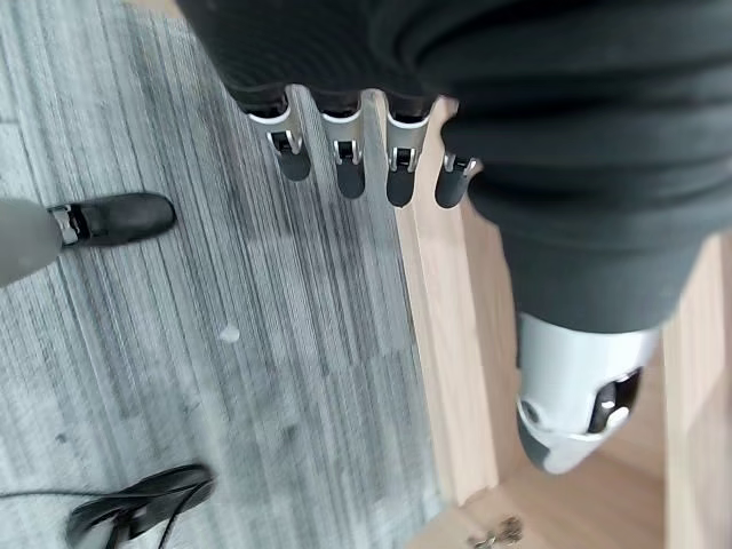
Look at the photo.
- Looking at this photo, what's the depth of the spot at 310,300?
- Depth: 0.629 m.
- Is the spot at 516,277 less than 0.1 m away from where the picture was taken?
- yep
